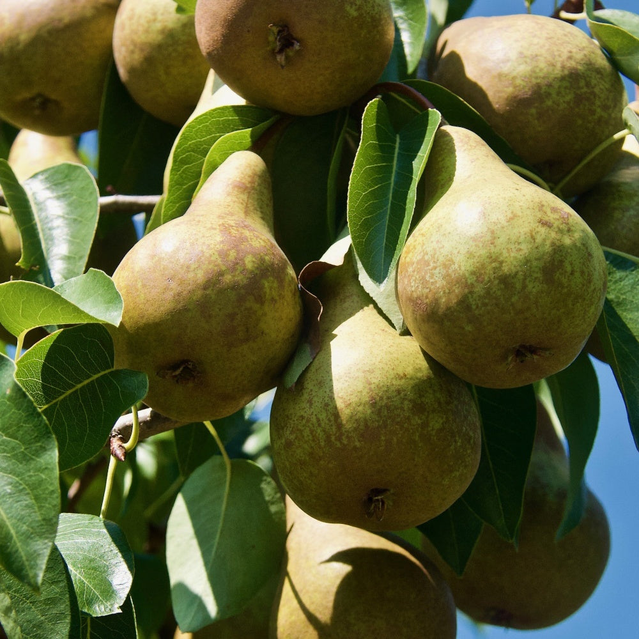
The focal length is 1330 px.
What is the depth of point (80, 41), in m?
0.638
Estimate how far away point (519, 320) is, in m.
0.427
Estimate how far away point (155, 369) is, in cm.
44.7
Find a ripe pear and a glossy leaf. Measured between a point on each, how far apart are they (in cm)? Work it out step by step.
Ripe pear: at (372, 420), depth ≈ 44.5 cm
Glossy leaf: at (386, 185), depth ≈ 48.9 cm
Offset across the image ≈ 8.3 cm
Depth offset = 48.9 - 44.5 = 4.4 cm
Straight-line distance = √(offset across the image² + depth offset²) = √(8.3² + 4.4²) = 9.4 cm
